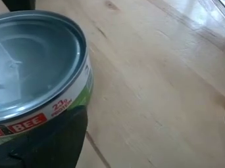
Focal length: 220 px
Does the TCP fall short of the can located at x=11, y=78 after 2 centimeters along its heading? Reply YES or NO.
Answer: NO
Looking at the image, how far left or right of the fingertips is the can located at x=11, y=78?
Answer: Left 7.7 centimeters
